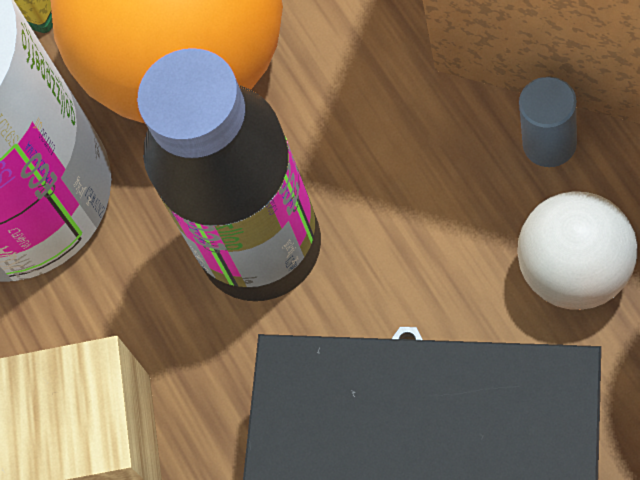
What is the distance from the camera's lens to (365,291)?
0.591m

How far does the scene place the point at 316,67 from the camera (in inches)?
24.71

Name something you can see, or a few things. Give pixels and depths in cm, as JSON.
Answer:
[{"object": "bottle", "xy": [227, 176], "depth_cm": 51.1}]

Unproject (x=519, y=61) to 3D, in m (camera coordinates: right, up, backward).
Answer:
(0.070, 0.063, -0.589)

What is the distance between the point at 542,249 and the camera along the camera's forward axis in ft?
1.802

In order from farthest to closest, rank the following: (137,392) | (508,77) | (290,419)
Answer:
(508,77)
(137,392)
(290,419)

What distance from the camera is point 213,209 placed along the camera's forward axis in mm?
519

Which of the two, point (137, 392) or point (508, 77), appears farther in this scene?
point (508, 77)

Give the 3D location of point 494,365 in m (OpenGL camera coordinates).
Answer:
(0.054, -0.039, -0.520)

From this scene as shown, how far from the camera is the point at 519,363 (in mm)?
519

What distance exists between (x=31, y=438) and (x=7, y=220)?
0.075m

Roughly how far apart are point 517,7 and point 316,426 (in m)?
0.154

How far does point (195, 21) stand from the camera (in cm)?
56.4

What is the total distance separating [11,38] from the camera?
0.512 meters

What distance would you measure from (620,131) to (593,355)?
0.114 m

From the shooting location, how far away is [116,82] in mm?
576

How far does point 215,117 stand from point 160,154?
2.9 centimetres

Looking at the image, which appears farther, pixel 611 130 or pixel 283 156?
pixel 611 130
